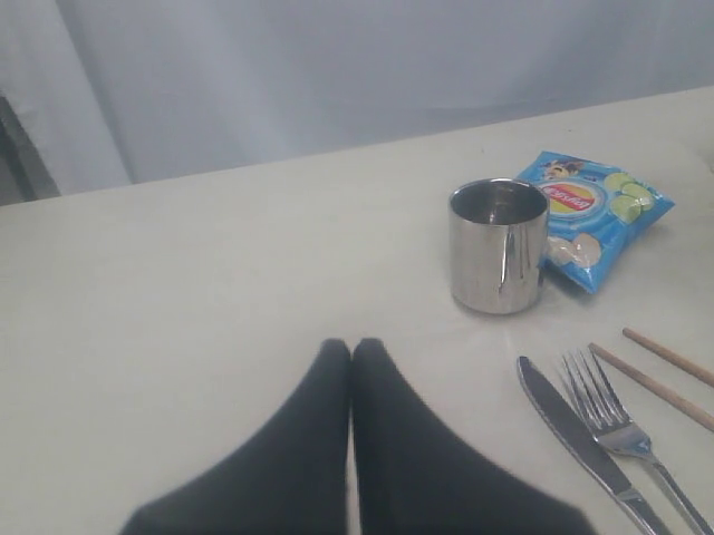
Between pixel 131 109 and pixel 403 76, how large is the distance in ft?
1.488

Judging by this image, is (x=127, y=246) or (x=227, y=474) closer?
(x=227, y=474)

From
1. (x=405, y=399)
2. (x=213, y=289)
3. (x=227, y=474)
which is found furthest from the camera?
(x=213, y=289)

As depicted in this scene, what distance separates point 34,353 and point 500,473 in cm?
42.9

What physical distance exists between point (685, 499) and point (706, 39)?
0.945 meters

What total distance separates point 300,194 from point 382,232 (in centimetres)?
12.5

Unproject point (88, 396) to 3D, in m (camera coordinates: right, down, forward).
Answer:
(-0.175, 0.101, 0.365)

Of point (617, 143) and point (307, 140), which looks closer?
point (617, 143)

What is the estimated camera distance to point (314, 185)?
597mm

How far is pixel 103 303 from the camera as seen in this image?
0.454 meters

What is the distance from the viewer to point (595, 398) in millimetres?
313

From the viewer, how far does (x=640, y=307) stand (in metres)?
0.373

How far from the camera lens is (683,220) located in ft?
1.490

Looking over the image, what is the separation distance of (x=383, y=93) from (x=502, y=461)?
28.72 inches

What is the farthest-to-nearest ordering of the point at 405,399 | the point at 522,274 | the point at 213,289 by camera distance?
the point at 213,289 → the point at 522,274 → the point at 405,399

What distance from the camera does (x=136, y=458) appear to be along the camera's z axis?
31.9 cm

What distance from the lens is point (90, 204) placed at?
0.618m

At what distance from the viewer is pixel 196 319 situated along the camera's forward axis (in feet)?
1.380

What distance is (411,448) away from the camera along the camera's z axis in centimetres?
7.2

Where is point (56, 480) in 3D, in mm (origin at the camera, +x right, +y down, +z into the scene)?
(-168, 134, 312)

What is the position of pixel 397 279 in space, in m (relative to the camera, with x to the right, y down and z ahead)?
(0.034, 0.029, 0.434)

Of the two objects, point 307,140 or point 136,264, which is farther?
point 307,140

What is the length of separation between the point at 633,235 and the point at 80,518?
390mm
